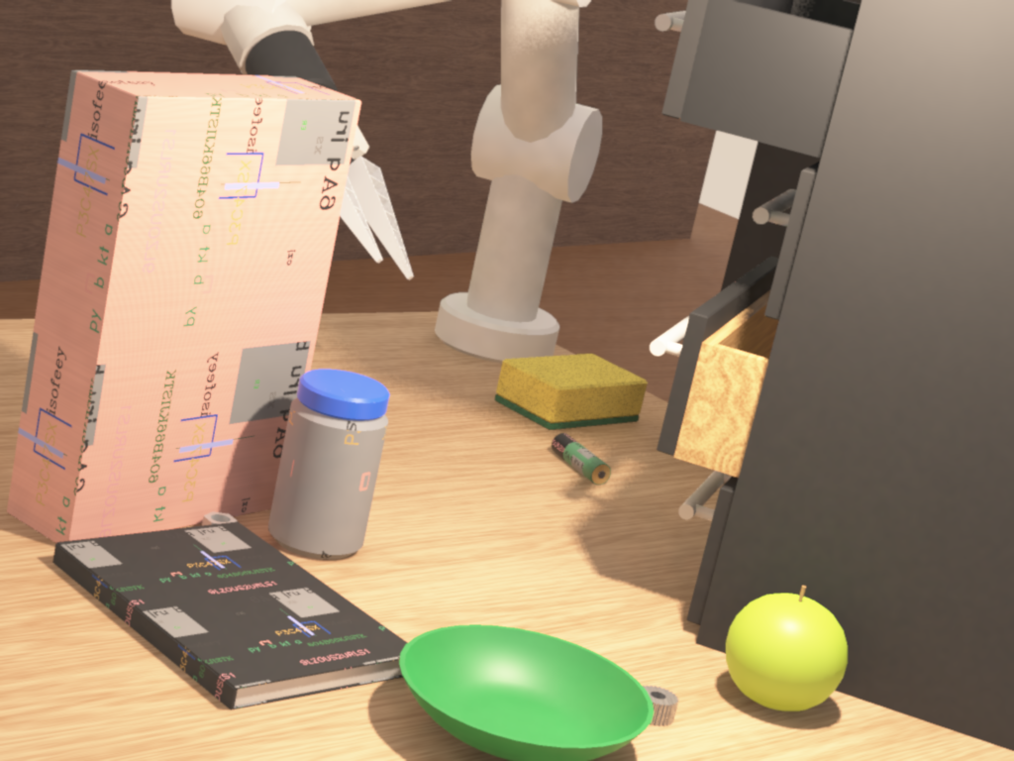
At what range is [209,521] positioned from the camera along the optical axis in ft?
4.262

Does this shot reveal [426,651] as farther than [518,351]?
No

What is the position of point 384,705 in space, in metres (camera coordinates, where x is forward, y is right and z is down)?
(1.125, -0.069, 0.183)

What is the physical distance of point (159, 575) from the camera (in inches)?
47.03

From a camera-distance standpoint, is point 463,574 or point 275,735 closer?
point 275,735

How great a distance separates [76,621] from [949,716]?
541 millimetres

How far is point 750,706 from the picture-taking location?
1.225 metres

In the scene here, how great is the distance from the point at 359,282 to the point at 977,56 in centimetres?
435.7

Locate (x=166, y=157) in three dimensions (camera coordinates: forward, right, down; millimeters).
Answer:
(1183, -202, -132)

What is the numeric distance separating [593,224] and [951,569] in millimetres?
5317

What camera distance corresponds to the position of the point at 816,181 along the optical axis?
3.975 ft

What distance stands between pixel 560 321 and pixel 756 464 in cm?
426.9

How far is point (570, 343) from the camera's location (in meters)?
5.330

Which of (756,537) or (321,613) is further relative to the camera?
(756,537)

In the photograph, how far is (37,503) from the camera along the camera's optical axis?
1247mm

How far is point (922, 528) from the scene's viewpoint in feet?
4.049

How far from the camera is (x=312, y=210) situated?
1295 mm
